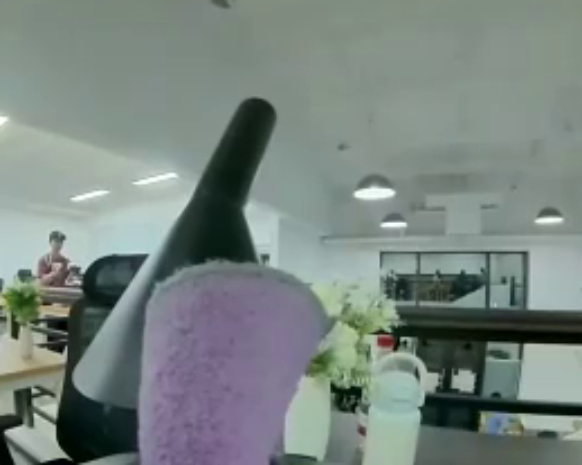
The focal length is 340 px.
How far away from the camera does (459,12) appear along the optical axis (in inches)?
105.53

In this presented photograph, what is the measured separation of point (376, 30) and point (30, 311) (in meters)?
3.327

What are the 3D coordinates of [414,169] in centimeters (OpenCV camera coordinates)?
(190.2, -97.4, 527.5)

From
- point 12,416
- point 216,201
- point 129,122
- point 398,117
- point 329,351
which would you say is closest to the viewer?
point 216,201

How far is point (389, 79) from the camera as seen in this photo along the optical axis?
11.510 feet

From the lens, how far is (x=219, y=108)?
137.20 inches

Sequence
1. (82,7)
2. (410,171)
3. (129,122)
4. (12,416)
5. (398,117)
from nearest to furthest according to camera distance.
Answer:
(12,416) → (82,7) → (129,122) → (398,117) → (410,171)

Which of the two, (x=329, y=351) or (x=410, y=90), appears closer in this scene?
(x=329, y=351)

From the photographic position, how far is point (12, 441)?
1.290 metres

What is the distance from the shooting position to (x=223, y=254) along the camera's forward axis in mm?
218

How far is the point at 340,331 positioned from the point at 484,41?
11.853ft

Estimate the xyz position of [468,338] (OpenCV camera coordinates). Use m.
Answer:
(0.452, 0.247, 0.805)

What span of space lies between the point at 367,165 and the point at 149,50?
3.506 metres

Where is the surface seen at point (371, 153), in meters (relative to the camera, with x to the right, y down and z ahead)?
(1.147, -1.105, 4.857)

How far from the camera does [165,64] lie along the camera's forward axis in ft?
8.935

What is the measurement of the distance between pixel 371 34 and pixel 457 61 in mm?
965

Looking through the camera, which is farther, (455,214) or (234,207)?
(455,214)

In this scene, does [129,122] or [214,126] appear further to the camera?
[214,126]

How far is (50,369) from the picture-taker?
948 millimetres

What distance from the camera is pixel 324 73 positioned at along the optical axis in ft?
11.063

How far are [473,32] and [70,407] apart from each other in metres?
3.945

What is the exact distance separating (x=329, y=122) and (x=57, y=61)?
120.02 inches

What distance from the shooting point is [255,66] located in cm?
320.8
